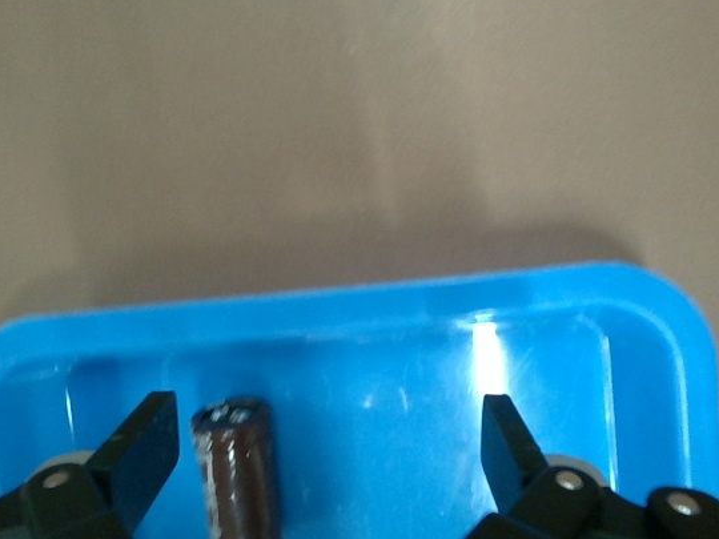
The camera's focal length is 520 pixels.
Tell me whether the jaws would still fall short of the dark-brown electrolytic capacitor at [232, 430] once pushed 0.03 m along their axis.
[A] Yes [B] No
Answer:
B
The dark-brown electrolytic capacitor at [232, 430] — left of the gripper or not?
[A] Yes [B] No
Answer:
A
